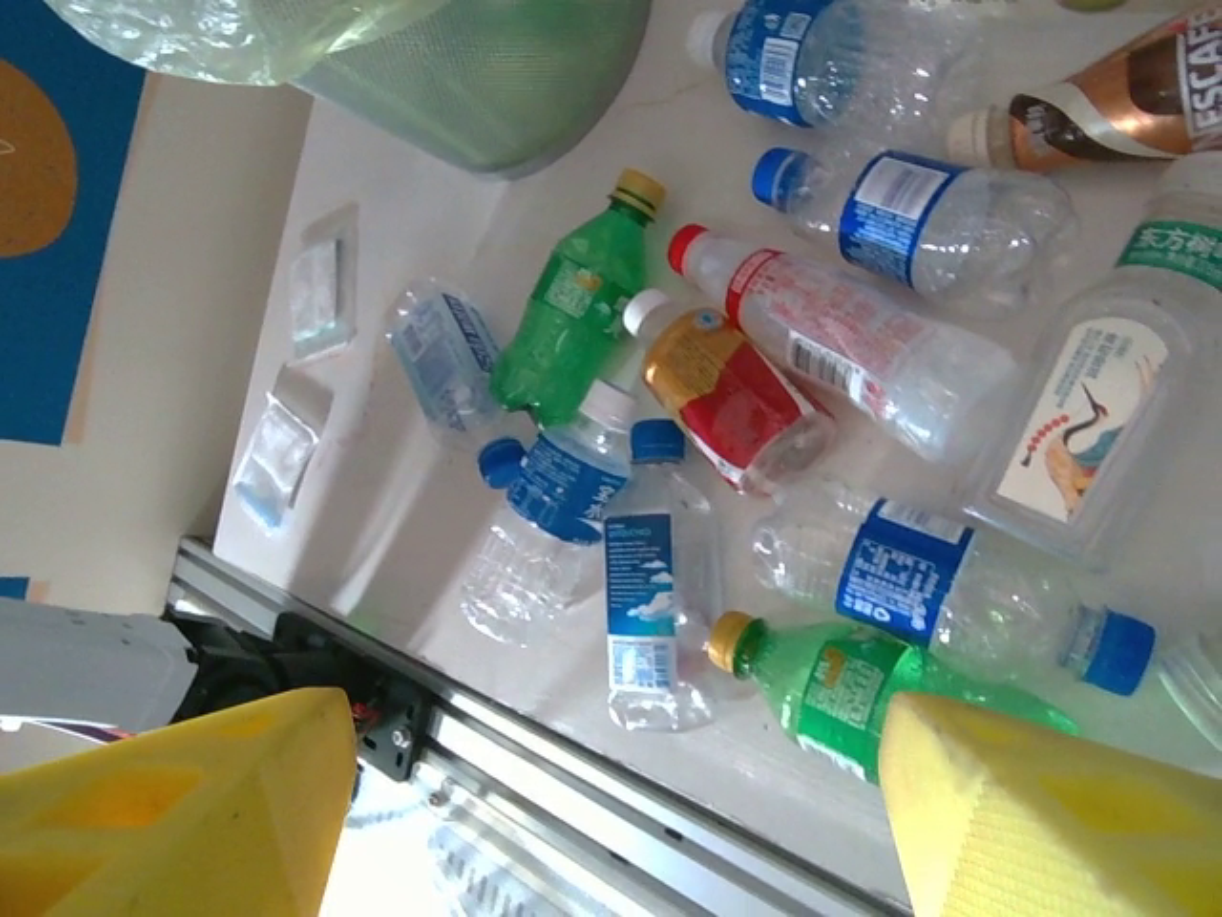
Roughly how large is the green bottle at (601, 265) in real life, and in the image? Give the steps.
Real span ≈ 15.2 cm
Edges: (529, 407), (647, 175)
Span in the image = √((647 − 529)² + (407 − 175)²) = 260 px
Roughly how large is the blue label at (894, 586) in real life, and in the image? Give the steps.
Real span ≈ 5.2 cm
Edges: (879, 627), (923, 513)
Span in the image = √((923 − 879)² + (627 − 513)²) = 122 px
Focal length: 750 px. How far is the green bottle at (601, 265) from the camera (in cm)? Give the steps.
Distance = focal length × real span ÷ span in the image = 750 × 15.2 ÷ 260 = 43.8 cm
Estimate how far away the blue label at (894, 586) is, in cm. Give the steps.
Distance = focal length × real span ÷ span in the image = 750 × 5.2 ÷ 122 = 32.0 cm
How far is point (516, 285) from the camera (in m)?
0.542
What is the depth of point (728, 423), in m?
0.363
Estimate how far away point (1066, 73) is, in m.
0.334
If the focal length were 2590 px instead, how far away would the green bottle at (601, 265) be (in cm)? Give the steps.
Distance = focal length × real span ÷ span in the image = 2590 × 15.2 ÷ 260 = 151.4 cm
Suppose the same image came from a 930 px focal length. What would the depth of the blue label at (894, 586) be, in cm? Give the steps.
Distance = focal length × real span ÷ span in the image = 930 × 5.2 ÷ 122 = 39.6 cm
